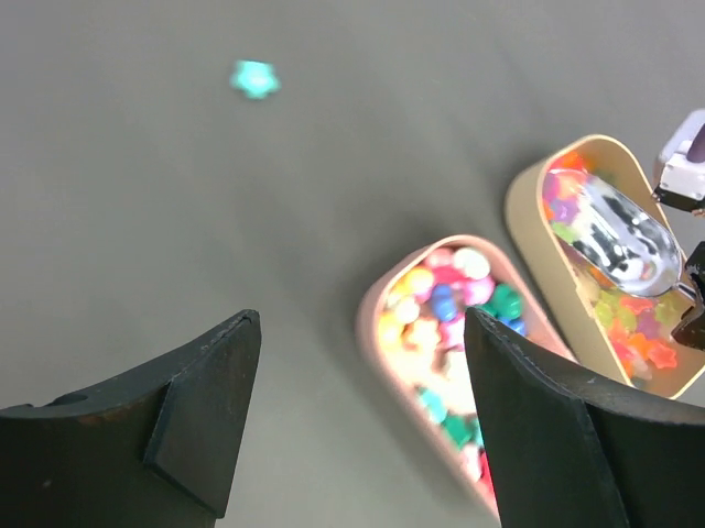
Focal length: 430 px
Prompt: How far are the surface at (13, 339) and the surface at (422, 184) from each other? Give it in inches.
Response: Looks like 10.1 in.

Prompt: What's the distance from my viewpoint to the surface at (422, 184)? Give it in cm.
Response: 30.2 cm or so.

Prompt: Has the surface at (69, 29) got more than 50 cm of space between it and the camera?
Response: no

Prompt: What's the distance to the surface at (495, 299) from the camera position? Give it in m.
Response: It's about 0.276 m away.

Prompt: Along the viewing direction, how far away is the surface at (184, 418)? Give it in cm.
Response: It's about 8.8 cm away.

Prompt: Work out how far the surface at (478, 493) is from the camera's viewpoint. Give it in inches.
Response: About 9.7 in from the camera.

